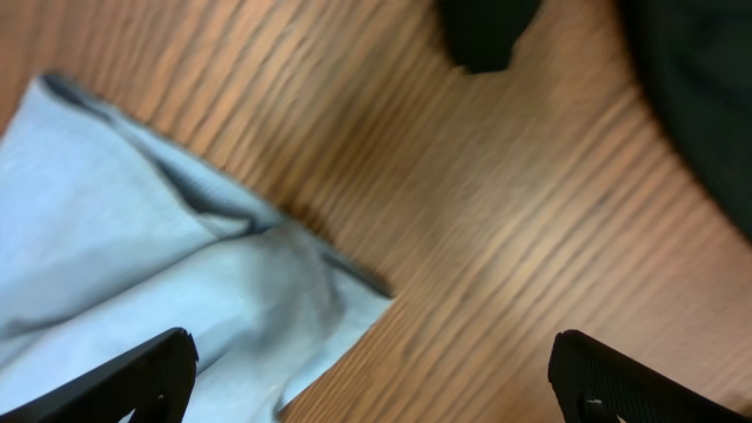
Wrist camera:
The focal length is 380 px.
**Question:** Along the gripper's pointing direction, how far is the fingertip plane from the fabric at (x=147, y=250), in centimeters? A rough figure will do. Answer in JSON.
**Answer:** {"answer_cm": 8}

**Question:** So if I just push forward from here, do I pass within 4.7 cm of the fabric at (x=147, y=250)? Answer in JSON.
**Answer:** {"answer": false}

